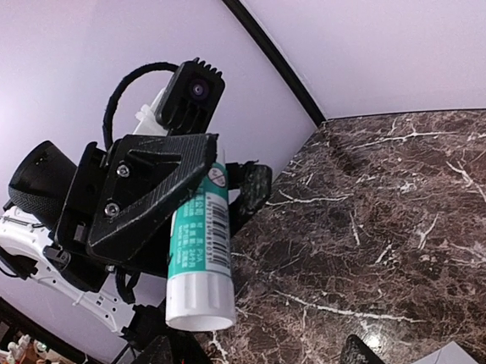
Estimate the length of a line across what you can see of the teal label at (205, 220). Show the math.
True size ≈ 2.1 cm
Opposite edges: (173, 220), (228, 220)
Apparent size = 228 - 173 = 55 px
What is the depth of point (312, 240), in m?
0.551
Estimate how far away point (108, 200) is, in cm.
13.2
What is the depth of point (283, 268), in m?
0.548
